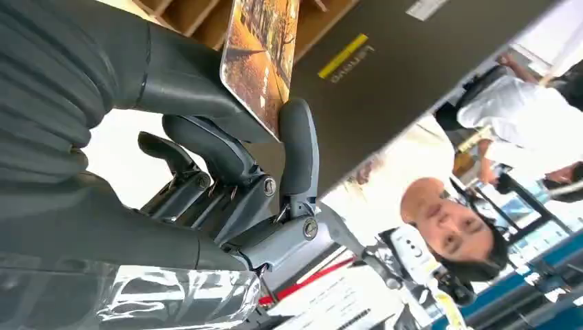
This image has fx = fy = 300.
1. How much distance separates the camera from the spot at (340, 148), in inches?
12.7 in
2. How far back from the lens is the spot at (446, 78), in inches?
10.9 in
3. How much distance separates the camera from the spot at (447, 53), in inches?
11.2 in
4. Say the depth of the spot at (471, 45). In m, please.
0.272 m
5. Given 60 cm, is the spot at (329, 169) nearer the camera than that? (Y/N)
Y
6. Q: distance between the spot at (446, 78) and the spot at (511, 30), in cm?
6.1 cm
